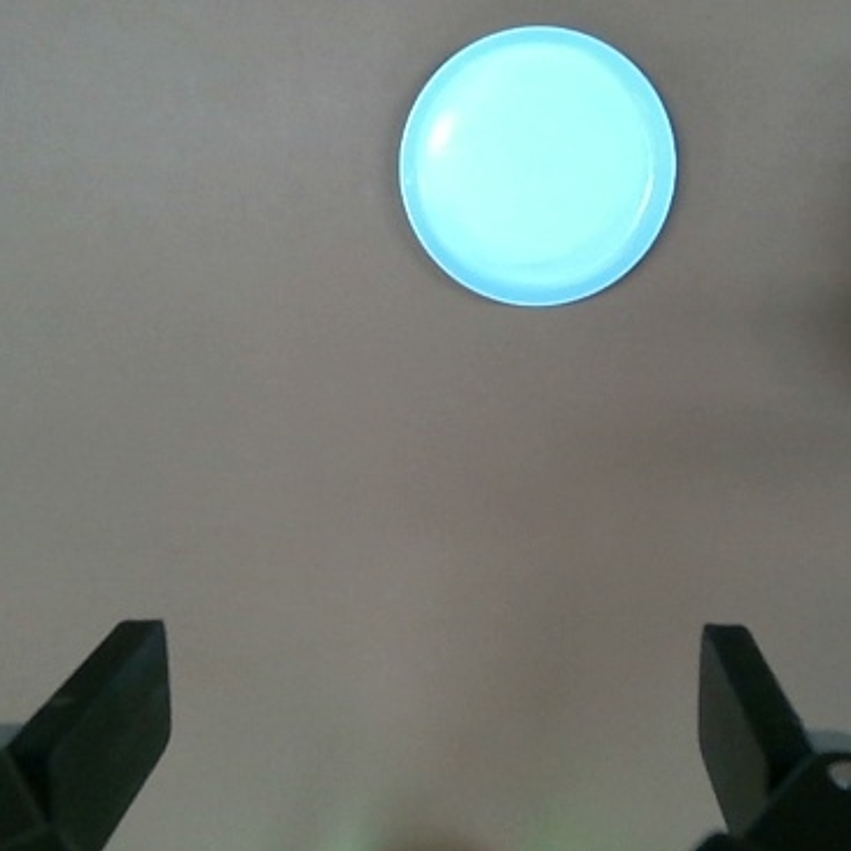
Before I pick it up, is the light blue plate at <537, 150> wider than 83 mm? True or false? true
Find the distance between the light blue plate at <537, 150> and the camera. 0.617 m
